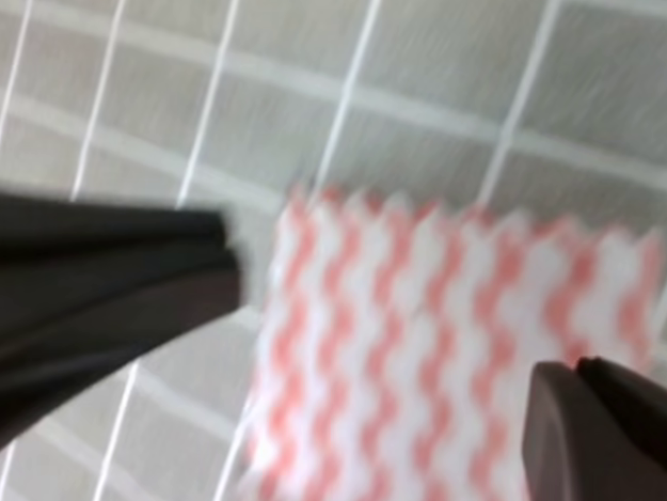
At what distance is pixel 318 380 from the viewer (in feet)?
0.626

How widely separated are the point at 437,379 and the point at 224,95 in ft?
0.361

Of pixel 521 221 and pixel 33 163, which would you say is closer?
pixel 521 221

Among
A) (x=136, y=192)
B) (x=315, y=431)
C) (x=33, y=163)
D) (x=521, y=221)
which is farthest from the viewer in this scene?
(x=33, y=163)

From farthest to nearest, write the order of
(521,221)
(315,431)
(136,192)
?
(136,192) > (315,431) > (521,221)

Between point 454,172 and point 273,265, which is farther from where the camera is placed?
point 273,265

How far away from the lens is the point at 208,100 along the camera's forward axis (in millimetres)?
211

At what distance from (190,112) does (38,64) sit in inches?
3.00

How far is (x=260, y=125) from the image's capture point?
202 millimetres

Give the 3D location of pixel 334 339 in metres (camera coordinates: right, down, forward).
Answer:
(0.000, 0.026, 0.188)

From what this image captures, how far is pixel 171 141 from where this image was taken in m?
0.218

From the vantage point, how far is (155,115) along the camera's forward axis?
22.1 centimetres

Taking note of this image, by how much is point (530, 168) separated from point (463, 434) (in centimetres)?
7.1

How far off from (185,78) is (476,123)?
99mm

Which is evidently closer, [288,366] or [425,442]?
[425,442]

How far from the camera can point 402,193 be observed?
18.0cm

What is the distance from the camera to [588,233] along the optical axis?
0.159 metres

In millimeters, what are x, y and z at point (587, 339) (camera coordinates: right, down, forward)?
(61, 21, 158)

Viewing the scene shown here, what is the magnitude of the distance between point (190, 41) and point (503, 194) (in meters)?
0.115

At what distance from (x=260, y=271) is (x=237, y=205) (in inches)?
0.89

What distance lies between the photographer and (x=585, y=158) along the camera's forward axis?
0.523 feet

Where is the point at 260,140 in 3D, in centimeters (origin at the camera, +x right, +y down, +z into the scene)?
(-2.2, -3.4, 20.2)

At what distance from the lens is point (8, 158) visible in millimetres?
255
